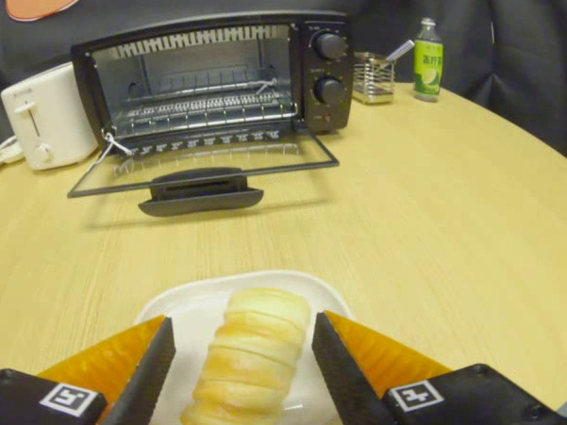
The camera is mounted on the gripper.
estimated 3D distance, the wooden table @ x=433, y=217 to the green bottle @ x=428, y=60: 16.5 in
estimated depth of the green bottle @ x=428, y=60: 18.4 in
measured depth of the white plate @ x=197, y=319: 7.0 in
measured distance the white plate @ x=197, y=319 to the black toaster oven @ x=215, y=78: 18.8 in
measured depth of the black toaster oven @ x=215, y=78: 19.4 in
the white pop-up toaster @ x=47, y=117 camera range: 11.7 in
sensor-to-wooden table @ x=433, y=217 distance: 9.9 in
sensor-to-surface at x=304, y=385 distance: 5.5 in
